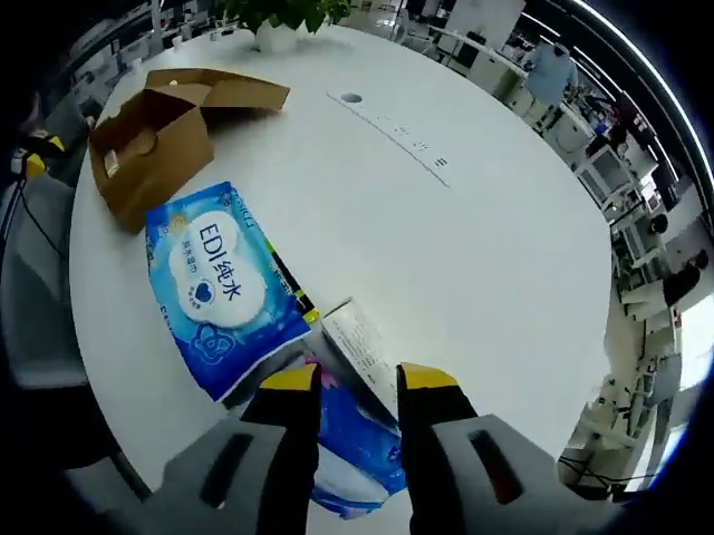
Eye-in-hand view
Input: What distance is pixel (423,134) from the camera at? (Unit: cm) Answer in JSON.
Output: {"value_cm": 34.5}
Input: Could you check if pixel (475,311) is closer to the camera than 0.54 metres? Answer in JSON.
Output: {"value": true}
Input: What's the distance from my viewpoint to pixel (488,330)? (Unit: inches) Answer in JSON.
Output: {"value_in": 8.9}
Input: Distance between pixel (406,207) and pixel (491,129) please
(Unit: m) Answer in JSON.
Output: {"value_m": 0.384}
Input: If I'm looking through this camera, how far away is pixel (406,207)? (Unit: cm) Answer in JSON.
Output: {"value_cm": 27.1}
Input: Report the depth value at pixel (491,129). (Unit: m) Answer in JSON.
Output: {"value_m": 0.419}
